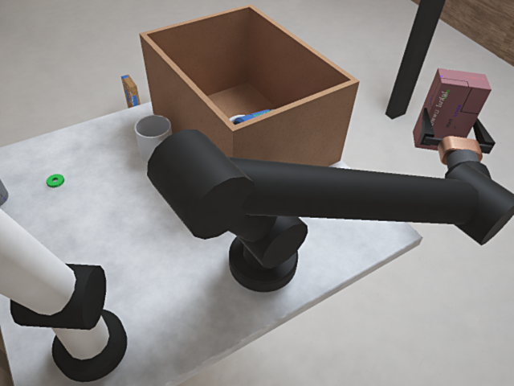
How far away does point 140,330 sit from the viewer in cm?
73.5

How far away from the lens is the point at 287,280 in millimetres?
786

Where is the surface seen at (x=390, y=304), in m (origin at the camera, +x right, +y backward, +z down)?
(0.523, -1.693, 0.435)

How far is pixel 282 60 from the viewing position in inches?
41.43

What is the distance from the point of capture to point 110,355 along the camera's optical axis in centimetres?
67.0

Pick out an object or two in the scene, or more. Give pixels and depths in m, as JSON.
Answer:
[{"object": "gear", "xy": [56, 183], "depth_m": 0.944}]

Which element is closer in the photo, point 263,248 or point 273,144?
point 263,248

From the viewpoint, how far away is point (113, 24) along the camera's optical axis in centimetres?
312.7

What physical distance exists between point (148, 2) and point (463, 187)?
3275 millimetres

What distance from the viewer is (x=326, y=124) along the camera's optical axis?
90.3cm

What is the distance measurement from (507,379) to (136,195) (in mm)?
1425

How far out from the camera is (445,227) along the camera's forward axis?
1.963 m

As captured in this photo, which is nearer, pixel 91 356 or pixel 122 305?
pixel 91 356

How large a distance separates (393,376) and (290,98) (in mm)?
1044

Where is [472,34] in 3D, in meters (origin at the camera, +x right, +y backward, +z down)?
(1.561, -3.135, -1.142)

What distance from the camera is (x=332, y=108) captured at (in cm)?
87.9

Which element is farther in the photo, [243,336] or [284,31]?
[284,31]

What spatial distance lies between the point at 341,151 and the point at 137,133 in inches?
18.33
